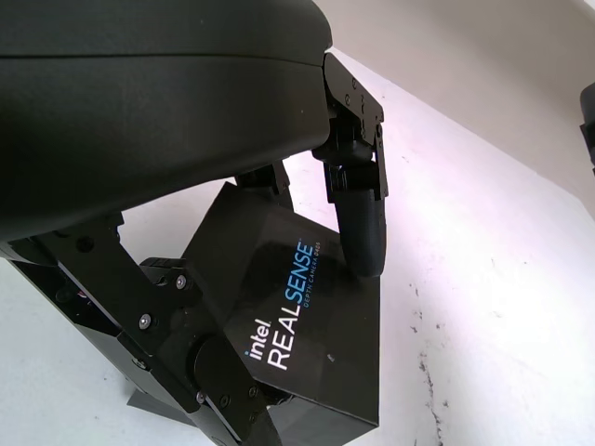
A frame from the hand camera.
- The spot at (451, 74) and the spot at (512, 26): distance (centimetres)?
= 8.2
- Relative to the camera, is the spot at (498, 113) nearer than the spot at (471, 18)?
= No
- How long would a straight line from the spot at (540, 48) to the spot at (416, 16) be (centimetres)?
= 16.2
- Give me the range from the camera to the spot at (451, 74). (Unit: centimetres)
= 48.1
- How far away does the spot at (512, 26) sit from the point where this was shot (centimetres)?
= 43.1
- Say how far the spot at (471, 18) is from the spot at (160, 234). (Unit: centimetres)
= 44.3
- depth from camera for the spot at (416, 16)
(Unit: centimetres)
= 43.2
